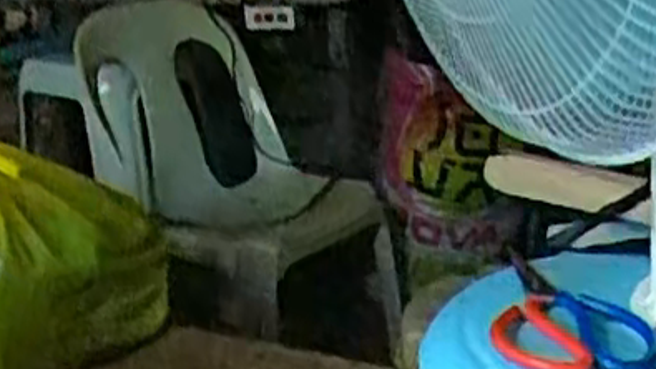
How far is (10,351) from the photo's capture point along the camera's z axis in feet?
3.883

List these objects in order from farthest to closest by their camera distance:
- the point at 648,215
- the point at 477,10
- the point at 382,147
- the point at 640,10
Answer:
the point at 382,147 → the point at 648,215 → the point at 477,10 → the point at 640,10

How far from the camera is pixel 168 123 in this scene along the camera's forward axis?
7.527 ft

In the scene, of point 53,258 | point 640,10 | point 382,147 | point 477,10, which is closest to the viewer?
point 640,10

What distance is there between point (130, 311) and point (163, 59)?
3.955 feet

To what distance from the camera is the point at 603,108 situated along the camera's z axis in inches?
21.41

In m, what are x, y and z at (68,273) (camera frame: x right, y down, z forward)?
(-0.266, 0.091, 1.142)

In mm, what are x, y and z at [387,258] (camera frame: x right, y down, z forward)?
(110, 136, 2031)

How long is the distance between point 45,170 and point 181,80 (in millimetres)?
1140

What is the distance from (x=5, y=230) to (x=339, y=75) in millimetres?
1254

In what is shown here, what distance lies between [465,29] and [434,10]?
3.0 cm

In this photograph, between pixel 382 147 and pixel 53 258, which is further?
pixel 382 147

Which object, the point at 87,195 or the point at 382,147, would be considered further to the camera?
the point at 382,147

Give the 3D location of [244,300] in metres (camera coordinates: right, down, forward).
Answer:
(-0.153, 0.212, 2.040)

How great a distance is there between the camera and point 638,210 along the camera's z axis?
834 mm

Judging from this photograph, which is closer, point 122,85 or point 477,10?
point 477,10

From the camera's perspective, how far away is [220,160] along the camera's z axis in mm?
2423

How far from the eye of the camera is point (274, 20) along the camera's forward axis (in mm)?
2432

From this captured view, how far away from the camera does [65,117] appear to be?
8.621 ft

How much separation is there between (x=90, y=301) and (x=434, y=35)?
62.9 centimetres

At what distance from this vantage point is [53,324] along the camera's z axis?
1.174m

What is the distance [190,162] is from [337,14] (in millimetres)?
458

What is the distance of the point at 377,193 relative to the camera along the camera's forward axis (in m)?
2.220
